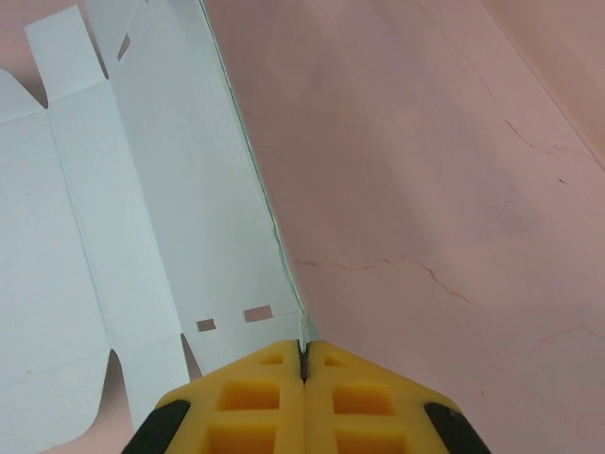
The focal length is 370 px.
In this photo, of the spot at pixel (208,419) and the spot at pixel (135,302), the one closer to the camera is the spot at pixel (208,419).
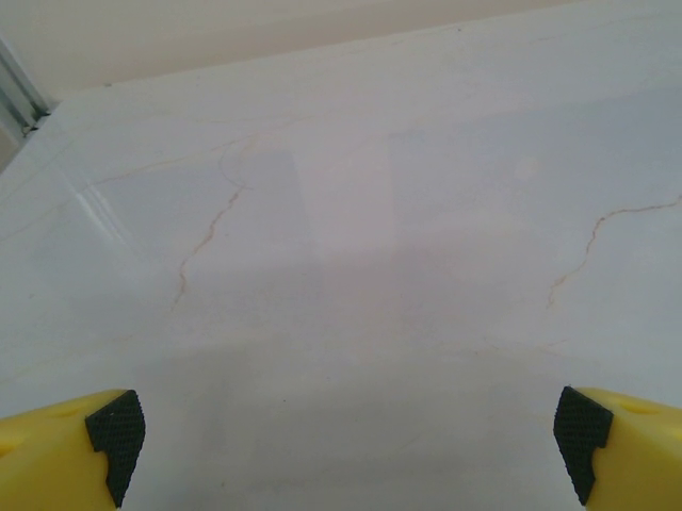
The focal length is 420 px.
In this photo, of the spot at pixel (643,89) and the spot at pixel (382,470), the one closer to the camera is the spot at pixel (382,470).
